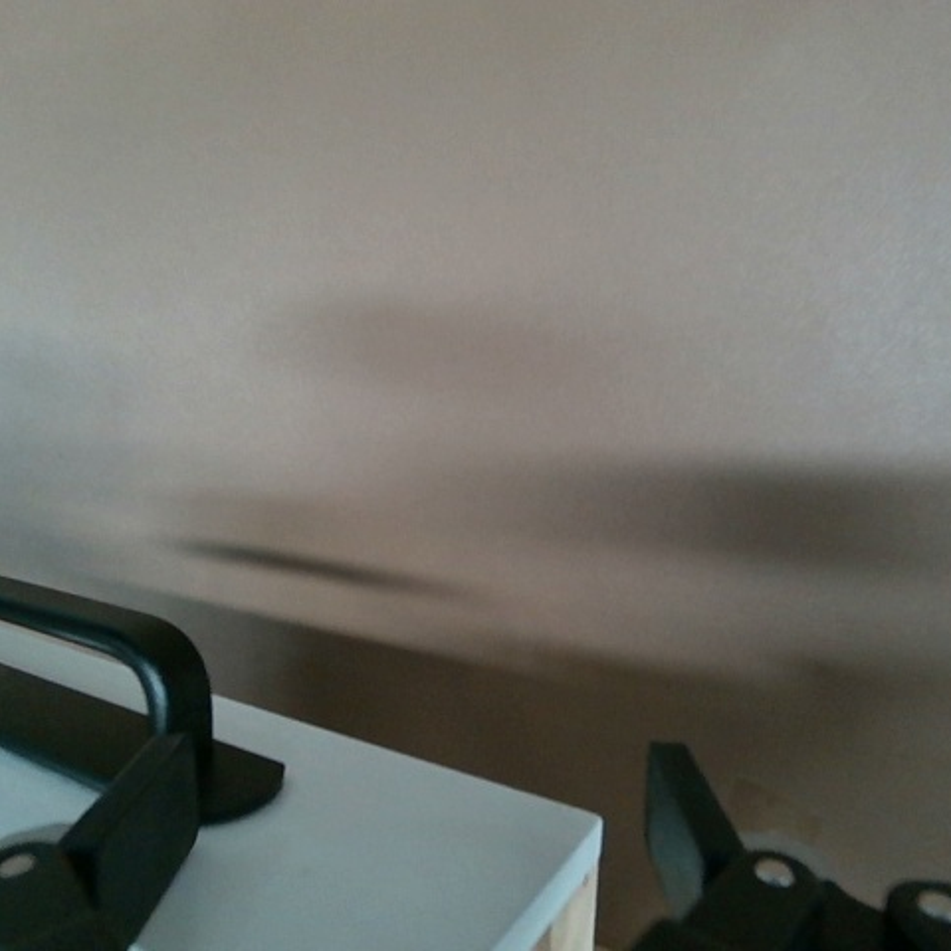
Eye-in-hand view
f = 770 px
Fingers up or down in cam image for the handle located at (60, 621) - Up
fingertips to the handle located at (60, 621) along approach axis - 1.4cm
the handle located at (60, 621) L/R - Left
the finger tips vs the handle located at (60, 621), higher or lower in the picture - Lower
